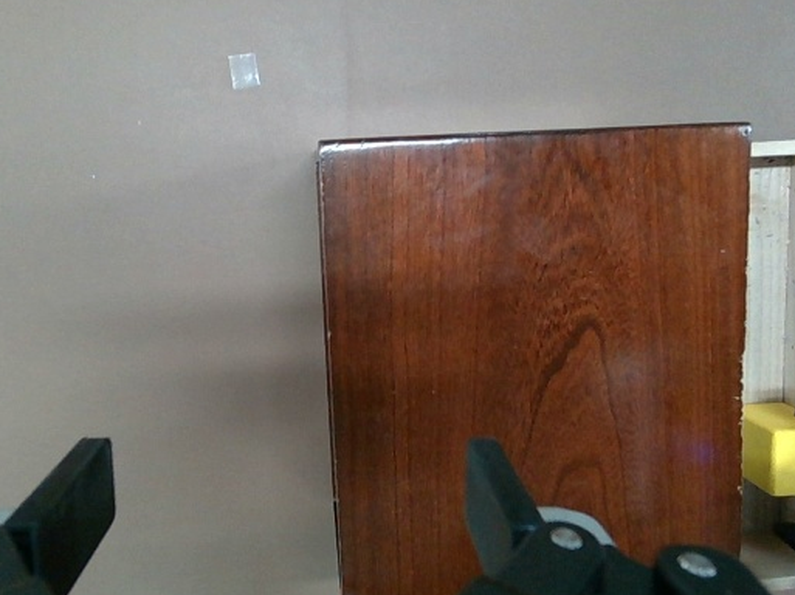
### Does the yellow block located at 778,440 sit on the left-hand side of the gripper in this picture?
No

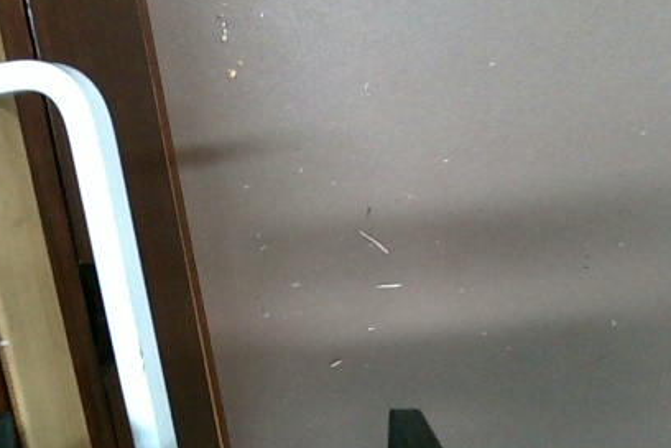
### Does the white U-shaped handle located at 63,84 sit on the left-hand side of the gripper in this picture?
Yes

